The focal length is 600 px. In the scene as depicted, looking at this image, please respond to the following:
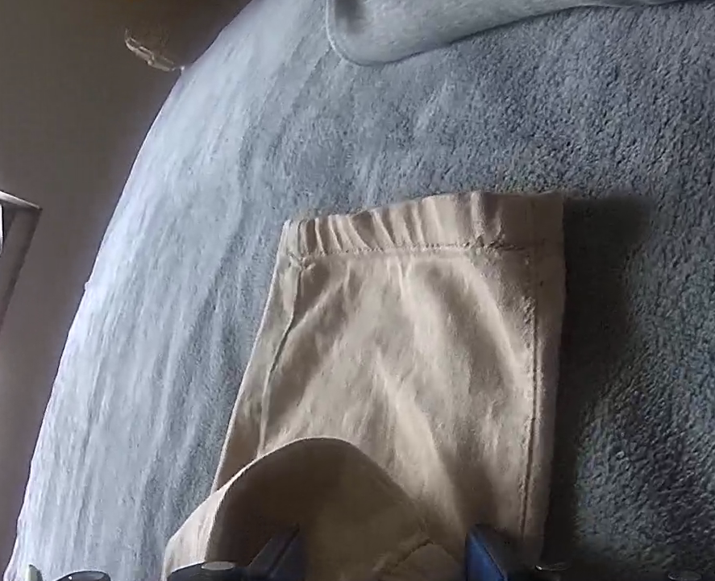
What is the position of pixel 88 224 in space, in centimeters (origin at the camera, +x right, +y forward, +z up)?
(-74.1, 155.0, 20.6)

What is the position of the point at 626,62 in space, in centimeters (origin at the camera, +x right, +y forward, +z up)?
(8.5, 17.4, 7.8)

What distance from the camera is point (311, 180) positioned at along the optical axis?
33.1 cm

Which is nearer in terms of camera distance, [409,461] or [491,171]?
[409,461]

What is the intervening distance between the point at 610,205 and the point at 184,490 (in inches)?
10.75

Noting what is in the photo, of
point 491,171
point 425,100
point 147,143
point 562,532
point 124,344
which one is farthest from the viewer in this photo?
point 147,143

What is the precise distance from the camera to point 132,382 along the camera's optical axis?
486 mm

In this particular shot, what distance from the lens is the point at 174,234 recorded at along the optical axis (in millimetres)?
549

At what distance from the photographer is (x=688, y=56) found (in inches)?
6.09

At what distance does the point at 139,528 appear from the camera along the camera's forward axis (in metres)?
0.361

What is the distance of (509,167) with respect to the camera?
0.201 m

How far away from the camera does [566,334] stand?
15.6 cm

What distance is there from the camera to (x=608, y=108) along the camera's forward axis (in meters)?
0.173

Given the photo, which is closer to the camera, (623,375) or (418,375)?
(623,375)

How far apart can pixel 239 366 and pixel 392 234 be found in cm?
14.3

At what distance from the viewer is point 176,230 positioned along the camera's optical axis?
548mm

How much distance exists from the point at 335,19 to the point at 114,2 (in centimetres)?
152.7

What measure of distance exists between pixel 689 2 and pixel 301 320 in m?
0.198

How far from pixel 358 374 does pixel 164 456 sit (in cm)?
20.5

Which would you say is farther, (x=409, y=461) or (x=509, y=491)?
(x=409, y=461)

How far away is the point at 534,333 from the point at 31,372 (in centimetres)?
167.4

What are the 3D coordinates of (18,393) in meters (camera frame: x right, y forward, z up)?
(-0.962, 1.494, -0.252)

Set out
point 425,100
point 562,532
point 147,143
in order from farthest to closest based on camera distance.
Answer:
point 147,143 > point 425,100 > point 562,532
